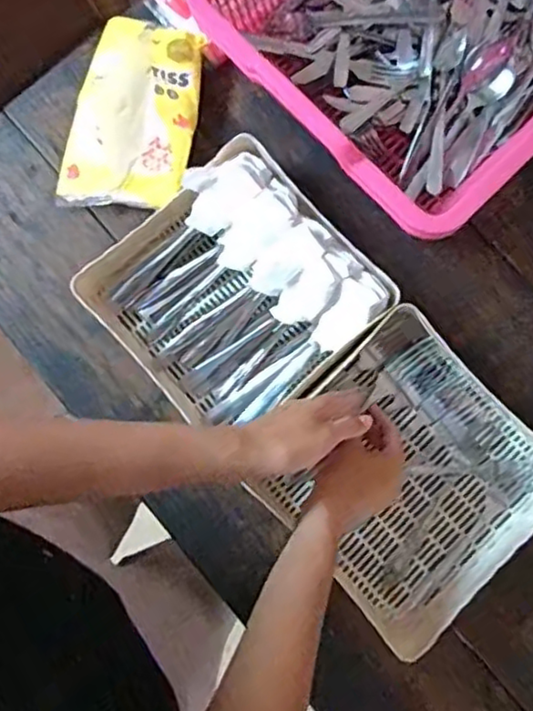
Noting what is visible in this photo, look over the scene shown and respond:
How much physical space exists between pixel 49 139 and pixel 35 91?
0.052 meters

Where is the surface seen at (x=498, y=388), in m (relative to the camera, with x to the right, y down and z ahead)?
(0.216, 0.029, 0.596)

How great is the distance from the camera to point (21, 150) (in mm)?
652

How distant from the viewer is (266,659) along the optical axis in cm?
44.1

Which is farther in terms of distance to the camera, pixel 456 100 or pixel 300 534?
pixel 456 100

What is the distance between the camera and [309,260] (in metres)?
0.563

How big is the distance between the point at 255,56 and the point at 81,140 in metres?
0.196

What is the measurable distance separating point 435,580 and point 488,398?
0.167m

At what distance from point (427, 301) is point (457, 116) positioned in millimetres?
177

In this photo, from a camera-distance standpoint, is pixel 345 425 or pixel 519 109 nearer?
pixel 345 425

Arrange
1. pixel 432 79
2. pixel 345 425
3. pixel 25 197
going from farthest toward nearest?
pixel 25 197 → pixel 432 79 → pixel 345 425

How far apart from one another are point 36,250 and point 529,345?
1.583 feet

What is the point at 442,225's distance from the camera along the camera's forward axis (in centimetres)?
50.4

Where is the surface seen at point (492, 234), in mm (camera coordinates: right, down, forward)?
(219, -118, 609)

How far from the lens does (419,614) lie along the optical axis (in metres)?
0.587

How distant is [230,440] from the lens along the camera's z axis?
438mm

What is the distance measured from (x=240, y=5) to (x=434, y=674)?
0.641m

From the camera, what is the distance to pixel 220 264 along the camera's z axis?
596mm

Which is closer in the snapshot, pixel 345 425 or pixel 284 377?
pixel 345 425

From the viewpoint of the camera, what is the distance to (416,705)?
2.013ft

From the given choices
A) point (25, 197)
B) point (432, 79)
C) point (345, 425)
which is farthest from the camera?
point (25, 197)

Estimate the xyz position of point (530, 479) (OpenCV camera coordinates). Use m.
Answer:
(0.237, 0.110, 0.584)

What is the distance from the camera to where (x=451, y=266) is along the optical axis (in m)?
0.617
